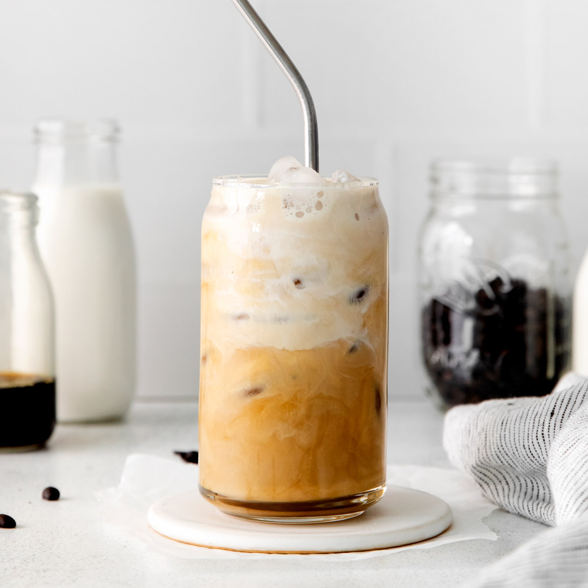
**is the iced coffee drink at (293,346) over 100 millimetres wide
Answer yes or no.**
no

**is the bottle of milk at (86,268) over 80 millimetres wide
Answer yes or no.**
no

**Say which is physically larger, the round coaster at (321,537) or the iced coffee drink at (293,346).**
the iced coffee drink

